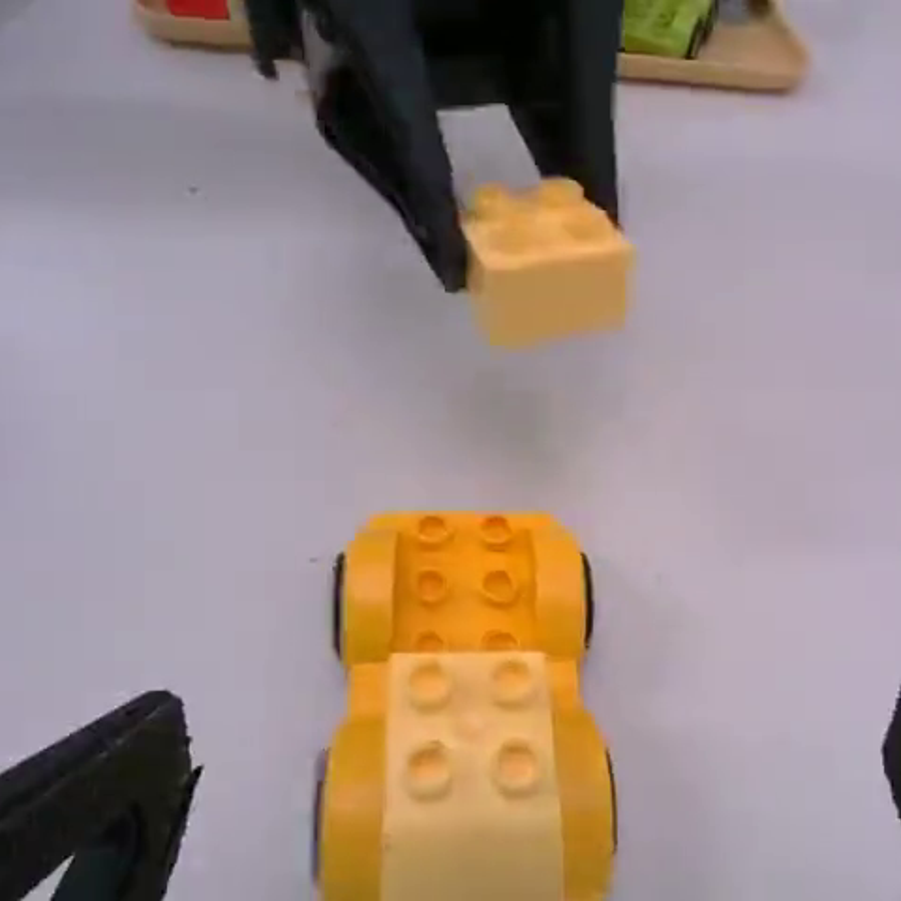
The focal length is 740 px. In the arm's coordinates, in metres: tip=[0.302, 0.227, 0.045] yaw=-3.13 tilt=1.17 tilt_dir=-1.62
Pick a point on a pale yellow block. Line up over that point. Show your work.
Pale yellow block: pixel (470, 826)
Going straight down, the gripper lands at: (509, 829)
Offset right in the image ~ -0.007 m
Offset up in the image ~ 0.000 m
Image right, in the arm's axes = (cos(yaw), sin(yaw)) = (cos(-3.13), sin(-3.13)) = (-1.000, -0.012)
Image up, in the arm's axes = (-sin(yaw), cos(yaw)) = (0.012, -1.000)
Move = offset right * image right + offset up * image up = -0.007 * (-1.000, -0.012) + 0.000 * (0.012, -1.000) = (0.007, 0.000) m
Goal = tip + move = (0.302, 0.227) + (0.007, 0.000) = (0.309, 0.227) m
Distance to move = sqrt(0.007**2 + 0.000**2) = 0.007 m
Already lined up (within 0.02 m)? 0.007 < 0.02, so yes
